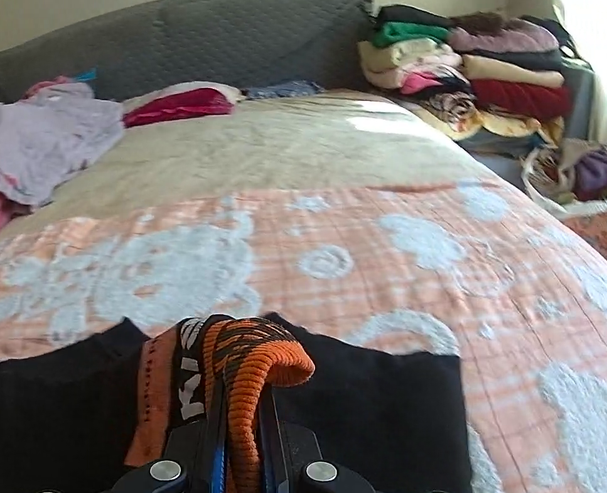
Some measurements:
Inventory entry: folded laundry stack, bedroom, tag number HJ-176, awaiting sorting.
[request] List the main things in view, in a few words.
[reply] Bed, headboard, patterned blanket, black cloth, orange and black fabric, loose clothes, folded stacks, gripper
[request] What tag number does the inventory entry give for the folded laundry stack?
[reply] HJ-176
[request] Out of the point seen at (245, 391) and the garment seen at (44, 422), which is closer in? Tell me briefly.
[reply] Looks like the point seen at (245, 391).
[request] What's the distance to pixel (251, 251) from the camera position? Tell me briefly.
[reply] 44.9 cm or so.
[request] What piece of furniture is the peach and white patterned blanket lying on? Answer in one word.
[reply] Bed
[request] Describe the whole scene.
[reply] A gripper is holding a ribbed orange and black piece of fabric above a black cloth on a bed. The bed has a peach and white patterned blanket over its near part and a plain beige cover farther back, with some loose clothes near the grey headboard. Stacks of folded fabric stand beside the bed at the upper right, in bright light.
